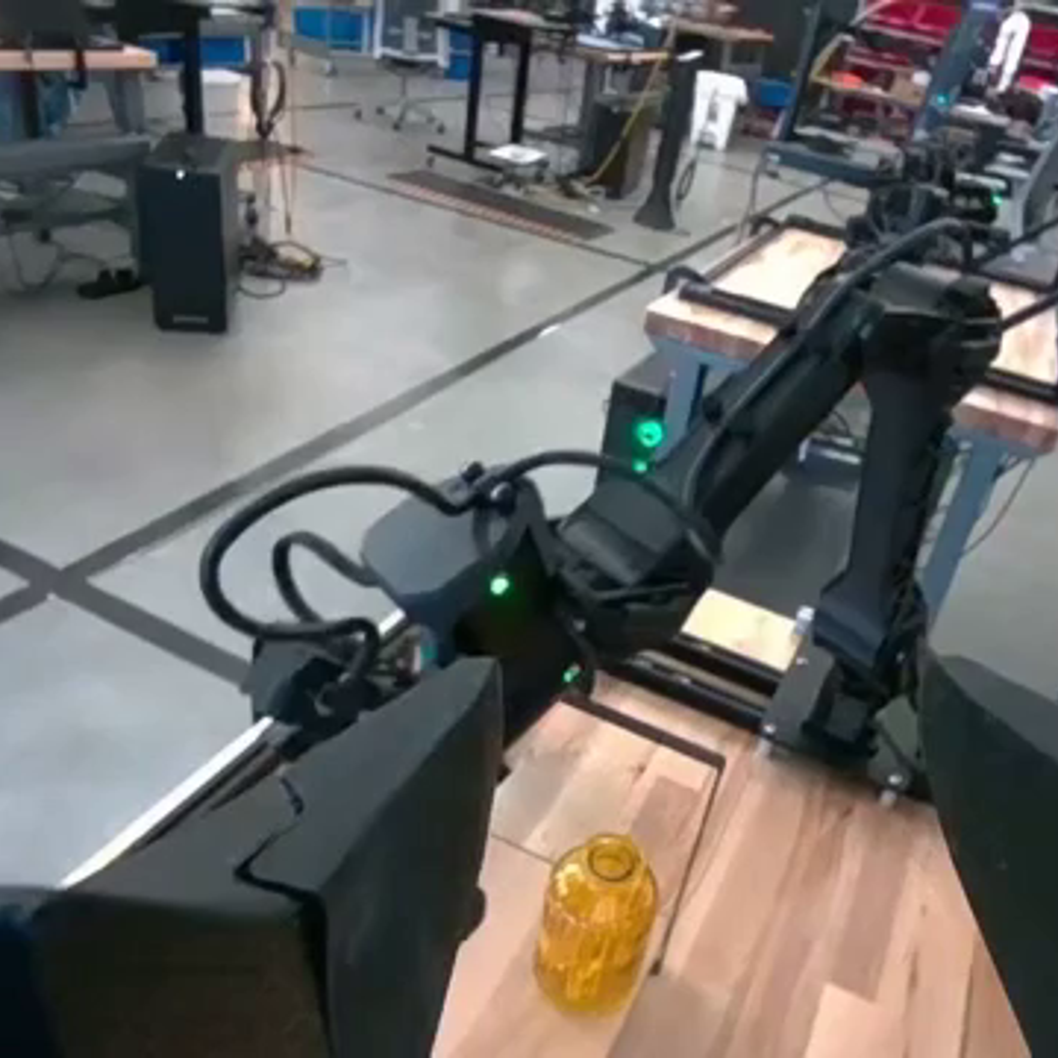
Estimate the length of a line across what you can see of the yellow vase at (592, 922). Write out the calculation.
True size ≈ 5.7 cm
Edge pixels: (545, 913), (649, 934)
Size in the image = sqrt((649 - 545)^2 + (934 - 913)^2) = 106 px
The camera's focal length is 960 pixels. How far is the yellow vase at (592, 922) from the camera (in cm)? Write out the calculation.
Depth = focal length * true size / size in the image = 960 * 5.7 / 106 = 51.6 cm
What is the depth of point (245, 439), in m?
2.880
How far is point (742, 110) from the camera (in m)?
6.115
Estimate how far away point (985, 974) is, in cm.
64.6
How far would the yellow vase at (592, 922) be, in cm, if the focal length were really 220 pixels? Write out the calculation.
Depth = focal length * true size / size in the image = 220 * 5.7 / 106 = 11.8 cm
